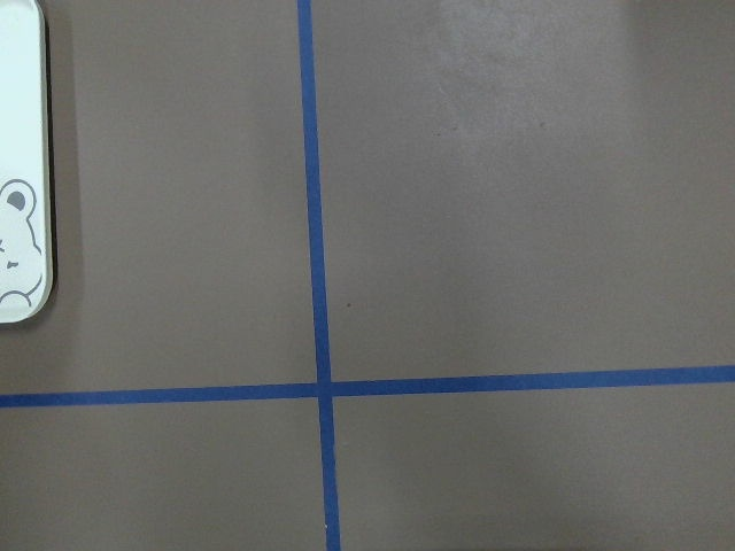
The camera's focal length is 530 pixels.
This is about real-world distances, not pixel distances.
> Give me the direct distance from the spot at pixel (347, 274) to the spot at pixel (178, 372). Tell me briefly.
0.146 meters
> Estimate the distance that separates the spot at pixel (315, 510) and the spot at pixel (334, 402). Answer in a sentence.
It comes to 0.076 meters.
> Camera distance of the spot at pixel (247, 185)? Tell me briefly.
Somewhere near 0.385 meters.
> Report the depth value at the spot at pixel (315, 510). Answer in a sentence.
The camera is 0.366 meters from the spot at pixel (315, 510).
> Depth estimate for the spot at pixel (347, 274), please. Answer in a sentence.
It's roughly 0.368 meters from the lens.
